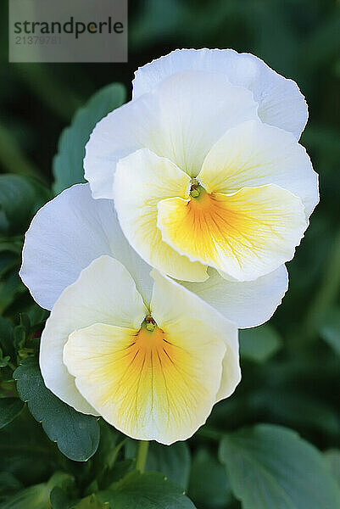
Measured along its longest side, the yellow and white flower at pixel <122, 325> is about 6.4 centimetres.
Side to side, the width of the pansy petal at pixel <157, 366> is about 4.1 centimetres.
A ruler laid along the ruffled white petal at pixel <239, 74> would read about 4.2 centimetres.
